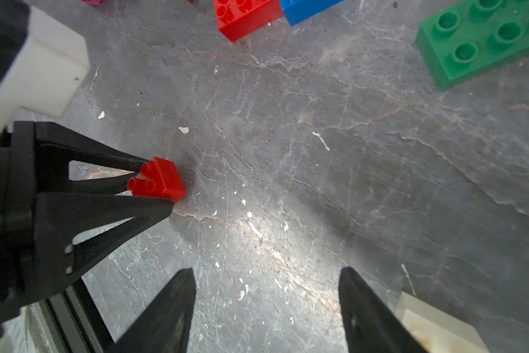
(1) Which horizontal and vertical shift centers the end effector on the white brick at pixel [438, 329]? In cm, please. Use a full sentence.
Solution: Along its own axes, the gripper should go toward the white brick at pixel [438, 329] by 7.6 cm right and 2.7 cm down.
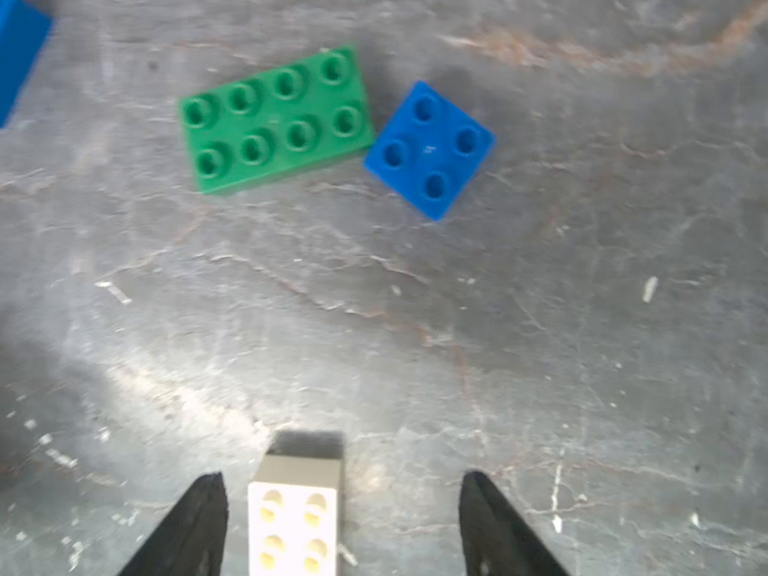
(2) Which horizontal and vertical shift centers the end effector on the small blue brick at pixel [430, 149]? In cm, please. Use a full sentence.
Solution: Along its own axes, the gripper should go toward the small blue brick at pixel [430, 149] by 2.8 cm right and 5.6 cm up.
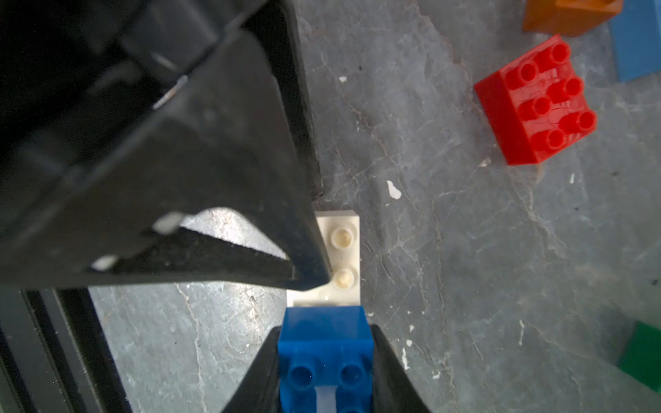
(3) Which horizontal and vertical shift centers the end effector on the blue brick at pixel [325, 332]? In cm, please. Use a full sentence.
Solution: Along its own axes, the gripper should go toward the blue brick at pixel [325, 332] by 0.0 cm left and 1.5 cm up.
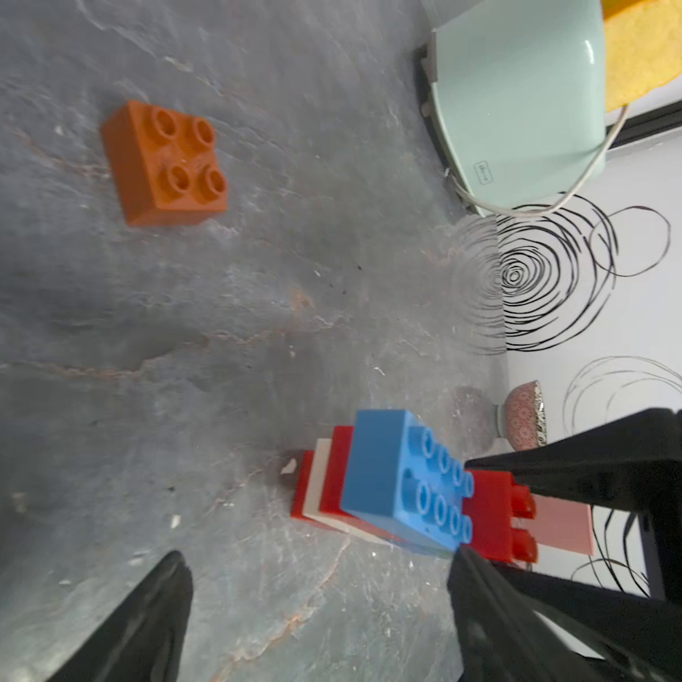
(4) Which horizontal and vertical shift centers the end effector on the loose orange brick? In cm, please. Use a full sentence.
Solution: Along its own axes, the gripper should go toward the loose orange brick by 5.0 cm left and 8.1 cm up.
